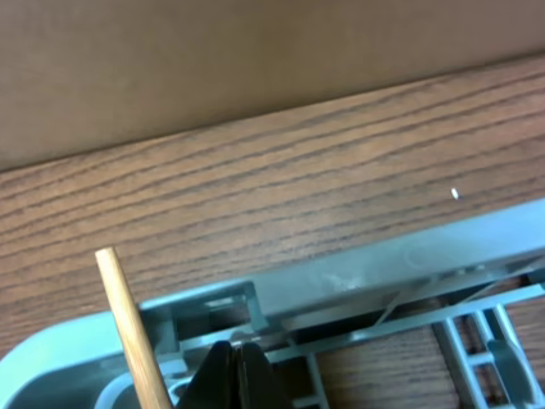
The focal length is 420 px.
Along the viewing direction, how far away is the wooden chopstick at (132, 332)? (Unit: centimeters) Roughly 8.7 cm
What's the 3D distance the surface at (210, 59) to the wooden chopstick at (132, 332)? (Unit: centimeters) Roughly 11.4 cm
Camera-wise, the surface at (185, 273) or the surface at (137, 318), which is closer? The surface at (137, 318)
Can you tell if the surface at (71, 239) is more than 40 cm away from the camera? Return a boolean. False
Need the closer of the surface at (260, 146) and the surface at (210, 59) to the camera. The surface at (210, 59)
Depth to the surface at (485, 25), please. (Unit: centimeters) Roughly 18.3 cm
